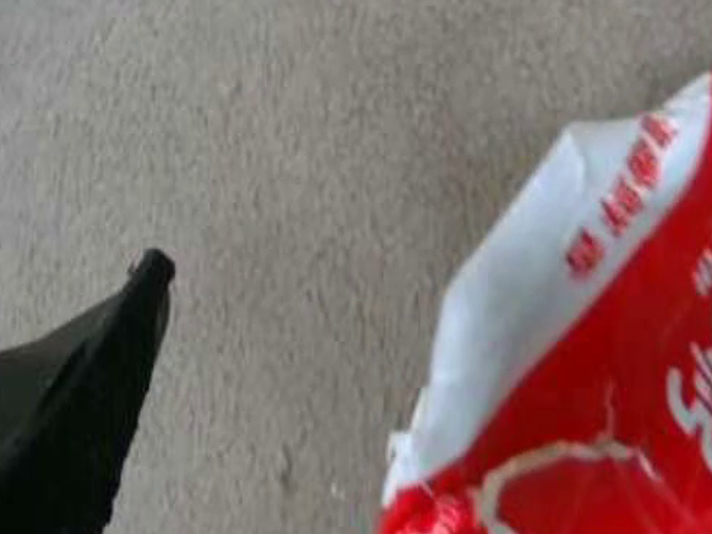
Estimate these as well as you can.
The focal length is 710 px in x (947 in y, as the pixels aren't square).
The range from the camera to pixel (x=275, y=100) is 8.5 in.
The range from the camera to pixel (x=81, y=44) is 10.0 in.
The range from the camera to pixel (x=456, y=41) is 7.6 in.
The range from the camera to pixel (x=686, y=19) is 6.6 in.
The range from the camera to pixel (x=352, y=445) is 7.3 in.
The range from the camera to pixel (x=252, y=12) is 8.9 in.
